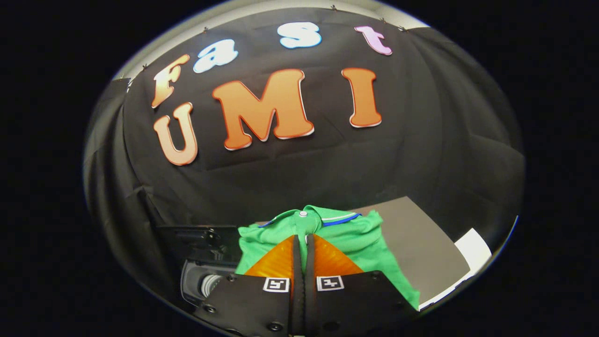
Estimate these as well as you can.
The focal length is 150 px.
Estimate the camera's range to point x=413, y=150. 654 millimetres
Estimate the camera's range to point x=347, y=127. 593 millimetres
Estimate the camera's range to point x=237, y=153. 610 millimetres
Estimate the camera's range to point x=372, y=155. 660 millimetres
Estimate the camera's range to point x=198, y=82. 431 millimetres
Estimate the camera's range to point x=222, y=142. 577 millimetres
